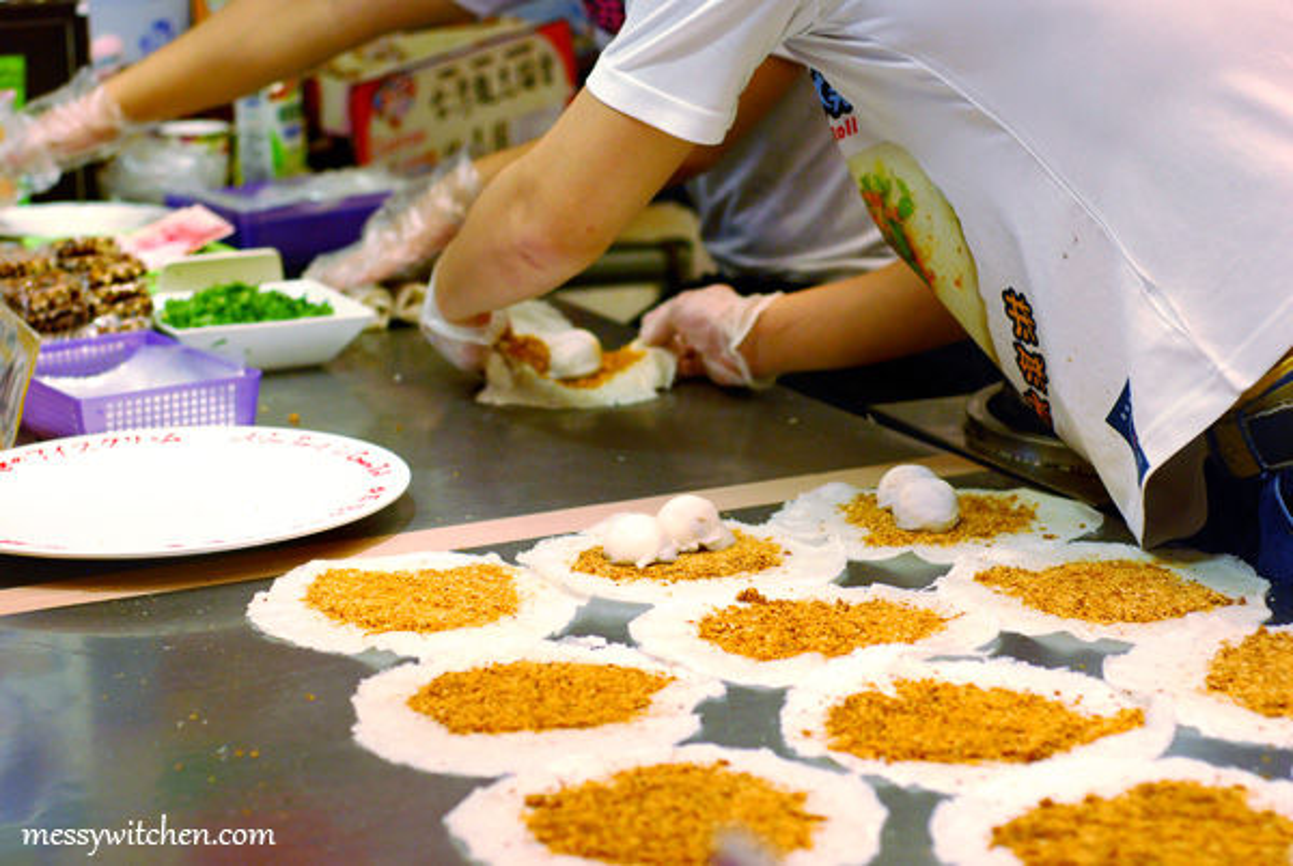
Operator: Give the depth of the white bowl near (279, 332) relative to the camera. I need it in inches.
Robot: 73.9 inches
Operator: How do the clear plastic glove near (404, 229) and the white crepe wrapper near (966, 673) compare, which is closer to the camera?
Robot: The white crepe wrapper
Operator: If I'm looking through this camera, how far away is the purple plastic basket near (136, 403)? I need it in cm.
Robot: 164.2 centimetres
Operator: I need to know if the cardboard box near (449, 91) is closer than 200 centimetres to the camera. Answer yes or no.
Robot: No
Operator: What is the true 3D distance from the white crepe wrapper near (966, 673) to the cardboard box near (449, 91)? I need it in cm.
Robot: 139.9 centimetres
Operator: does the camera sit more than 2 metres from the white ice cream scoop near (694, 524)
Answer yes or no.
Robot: No
